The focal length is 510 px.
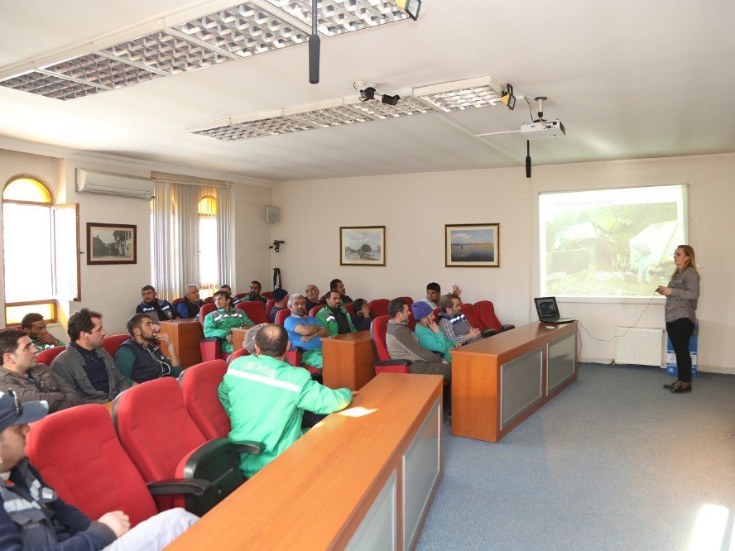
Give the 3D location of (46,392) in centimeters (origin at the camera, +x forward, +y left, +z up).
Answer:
(312, 192, -70)

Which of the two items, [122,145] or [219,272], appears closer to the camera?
[122,145]

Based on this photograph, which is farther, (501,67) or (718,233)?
(718,233)

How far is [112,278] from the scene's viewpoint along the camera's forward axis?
7.09 m

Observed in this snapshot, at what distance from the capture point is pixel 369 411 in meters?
2.70

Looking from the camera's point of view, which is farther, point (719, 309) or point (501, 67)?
point (719, 309)

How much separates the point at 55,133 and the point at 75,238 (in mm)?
1430

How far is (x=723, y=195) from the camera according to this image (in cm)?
657

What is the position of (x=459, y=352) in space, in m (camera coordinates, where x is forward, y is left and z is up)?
(4.41, -0.80, -0.67)

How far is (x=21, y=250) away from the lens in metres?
6.46

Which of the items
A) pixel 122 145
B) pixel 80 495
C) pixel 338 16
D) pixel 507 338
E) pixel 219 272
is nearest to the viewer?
pixel 80 495

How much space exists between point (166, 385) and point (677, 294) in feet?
18.1

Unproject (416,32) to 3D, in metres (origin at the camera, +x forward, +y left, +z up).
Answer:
(3.02, -0.29, 1.44)

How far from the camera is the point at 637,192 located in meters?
7.09

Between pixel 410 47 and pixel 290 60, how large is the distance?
819mm

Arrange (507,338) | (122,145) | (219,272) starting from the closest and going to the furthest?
(507,338)
(122,145)
(219,272)

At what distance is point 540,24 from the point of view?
2911 millimetres

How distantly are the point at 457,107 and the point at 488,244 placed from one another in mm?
3805

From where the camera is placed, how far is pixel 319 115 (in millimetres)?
4800

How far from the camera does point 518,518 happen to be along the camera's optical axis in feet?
10.1

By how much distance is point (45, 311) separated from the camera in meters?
6.77

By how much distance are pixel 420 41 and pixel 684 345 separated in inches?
187

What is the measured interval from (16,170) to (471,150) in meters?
5.61
